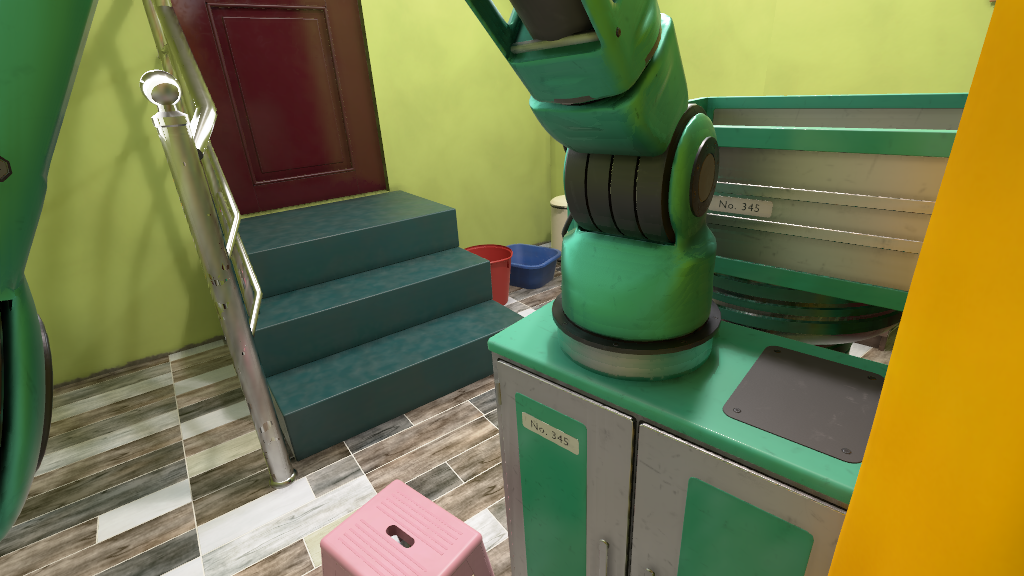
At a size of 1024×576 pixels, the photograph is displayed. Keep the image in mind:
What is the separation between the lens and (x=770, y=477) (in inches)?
15.36

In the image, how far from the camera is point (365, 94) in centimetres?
236.2

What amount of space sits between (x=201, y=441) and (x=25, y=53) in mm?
1863

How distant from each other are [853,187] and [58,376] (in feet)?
8.718

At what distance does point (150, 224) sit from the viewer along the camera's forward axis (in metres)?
1.981

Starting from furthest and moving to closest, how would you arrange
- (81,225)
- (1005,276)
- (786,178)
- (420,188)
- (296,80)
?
(420,188), (296,80), (81,225), (786,178), (1005,276)

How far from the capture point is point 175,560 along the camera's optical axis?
1.203 meters

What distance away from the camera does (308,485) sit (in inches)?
55.46

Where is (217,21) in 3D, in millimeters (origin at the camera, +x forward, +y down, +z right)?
(1949, -1075, -1188)

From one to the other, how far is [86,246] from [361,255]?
1.053 metres

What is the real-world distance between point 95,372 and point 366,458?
4.592 ft

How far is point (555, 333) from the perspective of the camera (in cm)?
57.9

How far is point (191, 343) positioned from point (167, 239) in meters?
0.487

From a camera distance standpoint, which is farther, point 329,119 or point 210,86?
point 329,119

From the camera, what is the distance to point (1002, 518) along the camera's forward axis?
0.214m

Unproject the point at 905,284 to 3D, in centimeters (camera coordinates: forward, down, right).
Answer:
(47.0, -0.3, 38.2)

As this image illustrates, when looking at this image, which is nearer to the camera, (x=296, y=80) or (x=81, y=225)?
(x=81, y=225)

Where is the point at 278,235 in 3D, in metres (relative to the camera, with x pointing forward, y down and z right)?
(1.888, -0.205, -0.912)

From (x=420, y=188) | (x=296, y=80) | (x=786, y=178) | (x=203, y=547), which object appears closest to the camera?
(x=786, y=178)

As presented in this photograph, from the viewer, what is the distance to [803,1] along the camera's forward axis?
2012mm

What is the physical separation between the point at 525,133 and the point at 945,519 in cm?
292.0

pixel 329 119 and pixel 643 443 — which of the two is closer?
pixel 643 443

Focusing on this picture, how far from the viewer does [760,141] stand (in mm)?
508
